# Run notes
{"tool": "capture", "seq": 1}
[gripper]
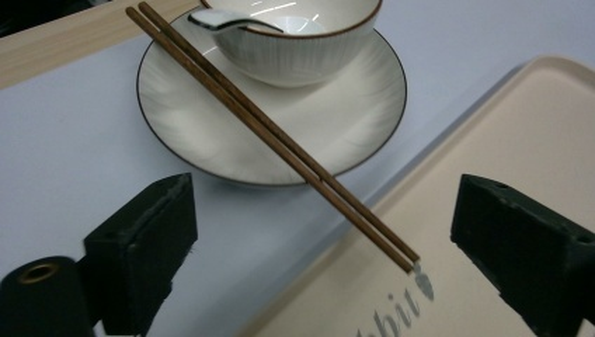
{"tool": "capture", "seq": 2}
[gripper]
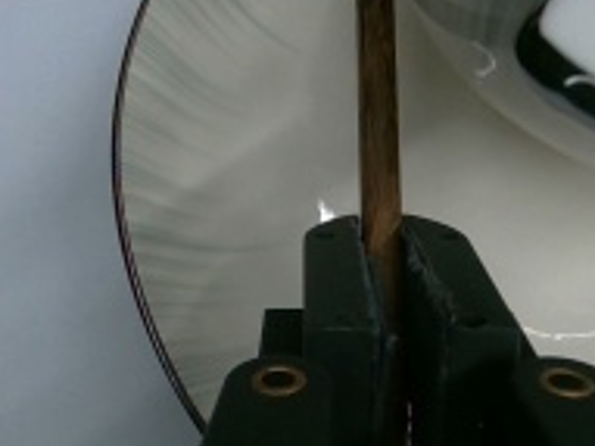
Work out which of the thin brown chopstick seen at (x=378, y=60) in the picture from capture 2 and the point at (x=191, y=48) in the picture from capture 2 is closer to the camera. the thin brown chopstick seen at (x=378, y=60) in the picture from capture 2
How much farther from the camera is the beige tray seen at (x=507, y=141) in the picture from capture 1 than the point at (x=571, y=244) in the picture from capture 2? 99 millimeters
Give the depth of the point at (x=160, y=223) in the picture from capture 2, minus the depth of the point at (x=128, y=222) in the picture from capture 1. 48 millimeters
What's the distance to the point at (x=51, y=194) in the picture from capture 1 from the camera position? 185 millimeters
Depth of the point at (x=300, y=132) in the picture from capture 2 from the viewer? 140 millimeters
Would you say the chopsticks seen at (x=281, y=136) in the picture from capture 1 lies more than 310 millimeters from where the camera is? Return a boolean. false
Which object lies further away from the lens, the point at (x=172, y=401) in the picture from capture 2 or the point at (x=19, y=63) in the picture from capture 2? the point at (x=19, y=63) in the picture from capture 2
